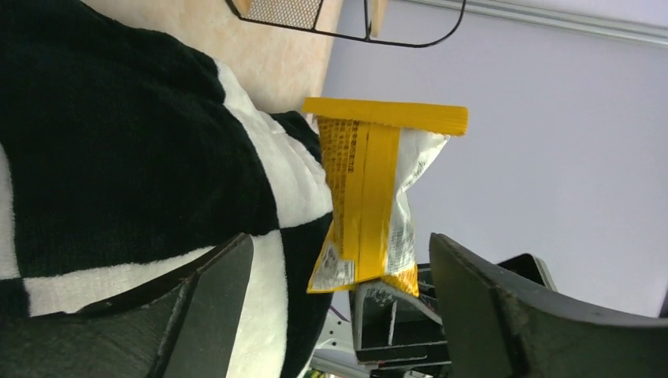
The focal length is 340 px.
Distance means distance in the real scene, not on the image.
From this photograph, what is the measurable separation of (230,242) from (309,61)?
65.2 cm

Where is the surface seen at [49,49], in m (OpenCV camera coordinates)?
(-0.129, -0.062, 0.149)

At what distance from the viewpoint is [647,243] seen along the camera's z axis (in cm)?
82.6

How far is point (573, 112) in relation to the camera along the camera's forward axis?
0.831 meters

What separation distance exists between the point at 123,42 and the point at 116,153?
6.8 centimetres

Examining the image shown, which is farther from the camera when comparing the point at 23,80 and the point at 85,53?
the point at 85,53

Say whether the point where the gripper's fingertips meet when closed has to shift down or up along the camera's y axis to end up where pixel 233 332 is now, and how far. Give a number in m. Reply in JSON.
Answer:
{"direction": "down", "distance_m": 0.033}

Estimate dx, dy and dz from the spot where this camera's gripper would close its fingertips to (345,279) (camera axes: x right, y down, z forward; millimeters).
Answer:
(3, 28, 29)

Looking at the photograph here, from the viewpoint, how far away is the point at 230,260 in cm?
11.8

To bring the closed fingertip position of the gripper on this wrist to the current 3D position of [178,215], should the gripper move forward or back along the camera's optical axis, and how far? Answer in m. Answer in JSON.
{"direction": "forward", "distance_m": 0.029}

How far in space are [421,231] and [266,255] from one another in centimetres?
72.9

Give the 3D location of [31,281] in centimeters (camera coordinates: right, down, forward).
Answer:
(-13.2, 4.0, 14.4)

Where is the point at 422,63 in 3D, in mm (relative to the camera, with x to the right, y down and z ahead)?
(215, -327, 879)

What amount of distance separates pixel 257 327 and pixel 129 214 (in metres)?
0.109

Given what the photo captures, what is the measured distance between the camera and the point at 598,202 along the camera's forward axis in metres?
0.837

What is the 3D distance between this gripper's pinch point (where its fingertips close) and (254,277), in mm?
97

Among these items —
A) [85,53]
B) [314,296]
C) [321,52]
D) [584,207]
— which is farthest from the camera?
[584,207]

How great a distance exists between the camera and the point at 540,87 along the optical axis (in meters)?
0.839

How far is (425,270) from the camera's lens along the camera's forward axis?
0.238 meters

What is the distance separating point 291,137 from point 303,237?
0.517ft

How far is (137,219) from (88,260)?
0.086 feet

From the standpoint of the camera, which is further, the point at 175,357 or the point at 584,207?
the point at 584,207

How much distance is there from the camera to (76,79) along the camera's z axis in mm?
153

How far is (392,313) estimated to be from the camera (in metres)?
0.221

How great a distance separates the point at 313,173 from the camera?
35.9cm

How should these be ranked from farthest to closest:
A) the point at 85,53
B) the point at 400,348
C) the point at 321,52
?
the point at 321,52, the point at 400,348, the point at 85,53

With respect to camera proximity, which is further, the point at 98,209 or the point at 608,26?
the point at 608,26
